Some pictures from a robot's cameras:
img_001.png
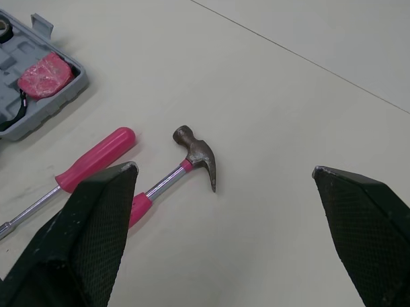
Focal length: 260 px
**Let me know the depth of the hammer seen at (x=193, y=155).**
About 25.7 cm.

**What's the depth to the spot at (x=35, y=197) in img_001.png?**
About 25.5 cm.

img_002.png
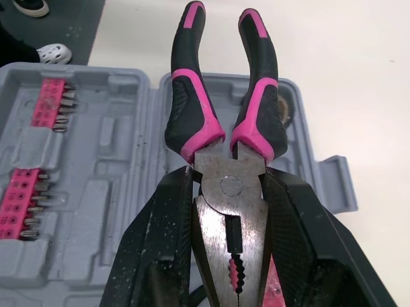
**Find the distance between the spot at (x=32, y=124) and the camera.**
About 19.0 cm.

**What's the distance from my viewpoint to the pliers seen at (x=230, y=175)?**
About 8.9 cm.

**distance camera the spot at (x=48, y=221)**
About 16.9 cm.

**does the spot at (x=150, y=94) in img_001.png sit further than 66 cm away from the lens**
Nope.

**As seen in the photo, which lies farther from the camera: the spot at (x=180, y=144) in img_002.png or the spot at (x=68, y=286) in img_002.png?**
The spot at (x=68, y=286) in img_002.png.

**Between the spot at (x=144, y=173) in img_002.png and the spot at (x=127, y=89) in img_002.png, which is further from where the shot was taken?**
The spot at (x=127, y=89) in img_002.png.

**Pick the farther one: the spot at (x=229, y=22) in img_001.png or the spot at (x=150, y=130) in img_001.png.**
The spot at (x=229, y=22) in img_001.png.

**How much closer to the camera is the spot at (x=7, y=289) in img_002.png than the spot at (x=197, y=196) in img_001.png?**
9.8 cm.

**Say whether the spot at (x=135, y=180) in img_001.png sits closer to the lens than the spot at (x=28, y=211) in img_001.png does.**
Yep.

